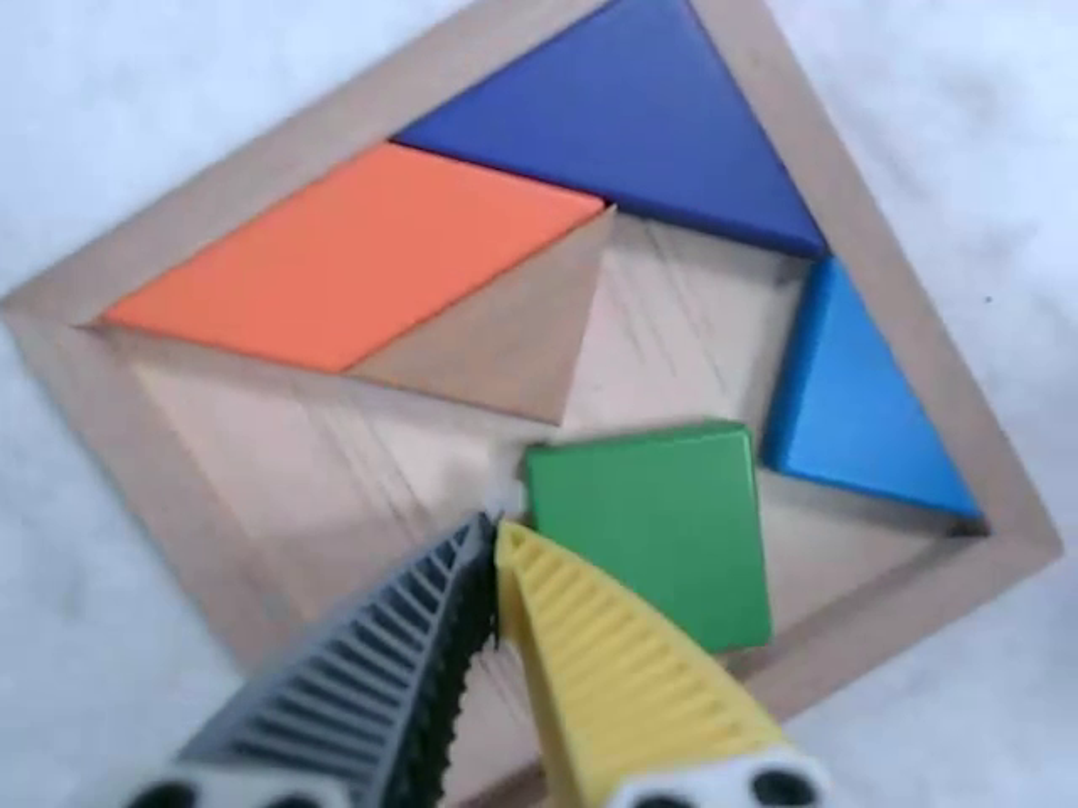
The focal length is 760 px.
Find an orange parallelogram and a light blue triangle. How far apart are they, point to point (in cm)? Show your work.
Orange parallelogram: at (344, 251), depth ≈ 11.2 cm
Light blue triangle: at (851, 404), depth ≈ 11.7 cm
Difference in the image plane ≈ 8.0 cm
Depth difference = 11.7 - 11.2 = 0.5 cm
Distance = sqrt(difference in the image plane^2 + depth difference^2) = sqrt(8.0^2 + 0.5^2) = 8.0 cm
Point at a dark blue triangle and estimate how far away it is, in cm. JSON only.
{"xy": [632, 127], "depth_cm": 11.2}
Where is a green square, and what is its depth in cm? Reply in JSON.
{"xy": [649, 522], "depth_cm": 12.0}
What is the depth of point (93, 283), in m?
0.113
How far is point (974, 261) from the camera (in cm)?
13.1
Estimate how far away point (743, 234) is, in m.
0.117
